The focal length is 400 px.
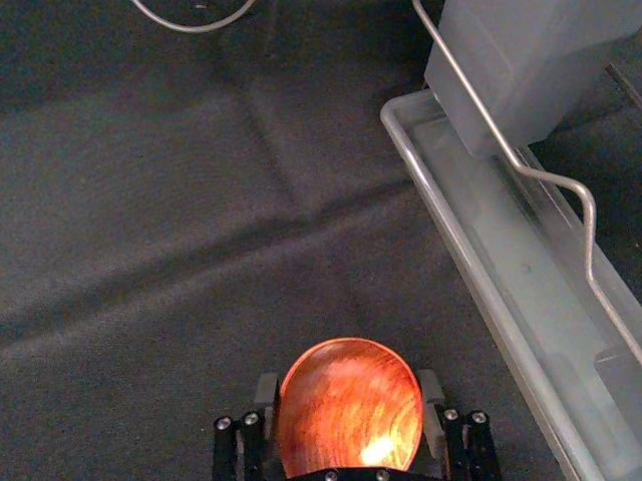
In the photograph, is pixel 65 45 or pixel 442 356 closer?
pixel 442 356

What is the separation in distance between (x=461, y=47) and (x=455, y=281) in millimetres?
112

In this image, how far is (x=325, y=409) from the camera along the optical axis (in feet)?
0.505

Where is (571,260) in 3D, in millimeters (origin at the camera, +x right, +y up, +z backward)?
(130, -10, -203)

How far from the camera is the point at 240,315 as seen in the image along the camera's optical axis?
20.2 cm

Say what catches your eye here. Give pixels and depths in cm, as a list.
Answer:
- bowl [348,402]: 15.4 cm

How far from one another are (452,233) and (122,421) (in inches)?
7.31

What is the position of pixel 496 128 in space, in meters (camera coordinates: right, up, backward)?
(0.073, 0.047, -0.163)

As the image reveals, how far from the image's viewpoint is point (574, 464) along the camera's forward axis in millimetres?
173

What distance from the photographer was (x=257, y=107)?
0.821ft

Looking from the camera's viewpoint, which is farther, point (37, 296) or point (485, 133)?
point (37, 296)

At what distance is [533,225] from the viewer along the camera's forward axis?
8.31 inches

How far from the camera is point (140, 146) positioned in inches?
9.35

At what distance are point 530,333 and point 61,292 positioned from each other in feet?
0.785

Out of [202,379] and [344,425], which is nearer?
[344,425]

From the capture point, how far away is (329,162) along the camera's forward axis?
23.5 centimetres

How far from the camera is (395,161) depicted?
235 millimetres

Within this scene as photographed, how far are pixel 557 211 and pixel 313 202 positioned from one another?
0.434 feet
